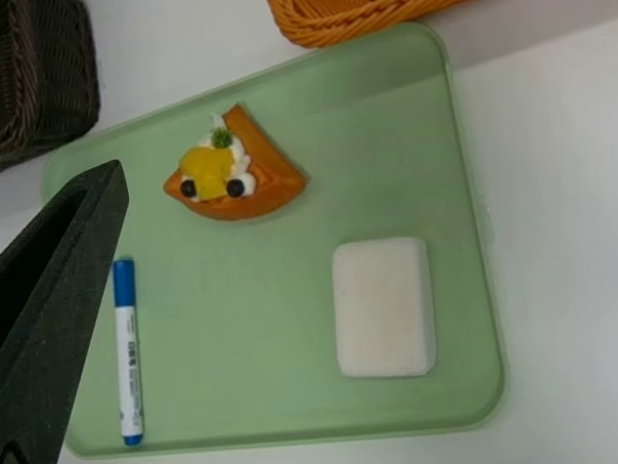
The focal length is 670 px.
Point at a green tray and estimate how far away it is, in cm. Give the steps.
Location: (244, 383)
Opposite edges: (254, 75), (289, 442)
Size in pixels = √((289 − 254)² + (442 − 75)²) = 369 px
Actual size ≈ 27.2 cm
Distance = focal length × actual size / size in pixels = 670 × 27.2 / 369 = 49.4 cm
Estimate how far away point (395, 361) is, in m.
0.404
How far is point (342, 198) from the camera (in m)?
0.465
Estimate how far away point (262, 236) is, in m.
0.493
